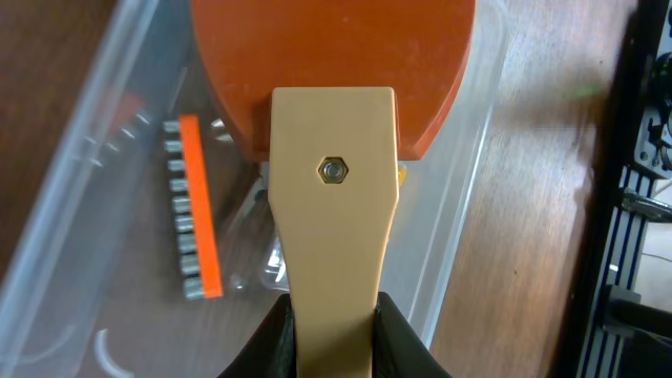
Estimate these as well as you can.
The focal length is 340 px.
Estimate how far the surface at column 593, row 289 lies from the surface at column 603, row 132 in the physical scene. Round it. Spell it out.
Answer:
seventeen centimetres
Say which is nearer to the lens: the surface at column 467, row 237 or the surface at column 293, row 353.
Answer:
the surface at column 293, row 353
Of the surface at column 93, row 34 and the surface at column 593, row 289, which lies nearer to the camera?
Answer:
the surface at column 93, row 34
What's the camera depth reading for the surface at column 603, row 132? Round it. Spell it out.
Answer:
thirty-eight centimetres
How far does the surface at column 359, row 340 lie from the point of view of this shot? Round it. Spell it out.
Answer:
eight centimetres
What distance is the surface at column 444, row 315 from the camera at? Round it. Spell it out.
Answer:
thirty-one centimetres
